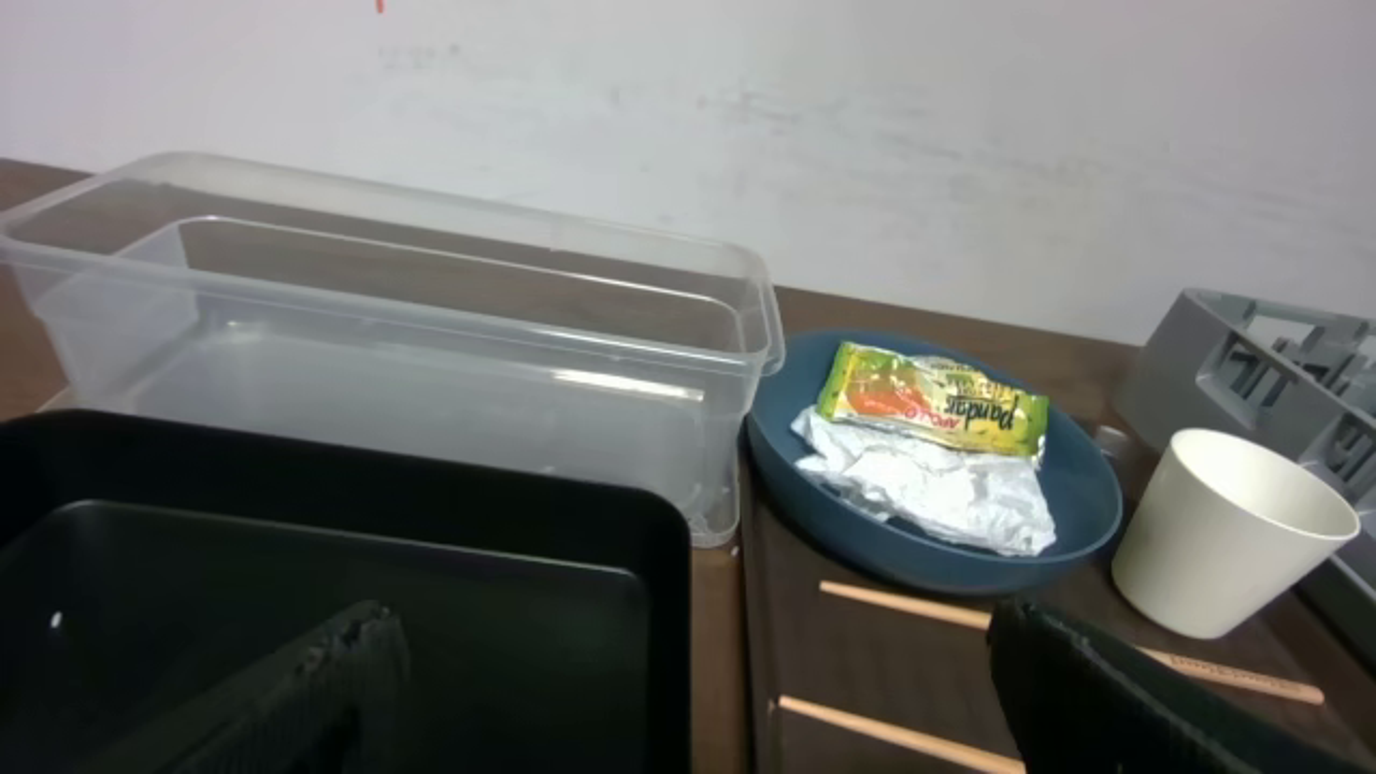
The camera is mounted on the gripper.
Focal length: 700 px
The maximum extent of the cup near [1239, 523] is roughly 10.0 centimetres.
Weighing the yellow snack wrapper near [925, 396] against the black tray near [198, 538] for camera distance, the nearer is the black tray.
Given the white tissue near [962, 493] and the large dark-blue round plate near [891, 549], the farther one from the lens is the white tissue.
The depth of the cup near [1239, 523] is 30.2 centimetres.
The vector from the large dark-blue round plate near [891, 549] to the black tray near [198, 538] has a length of 29.6 centimetres.
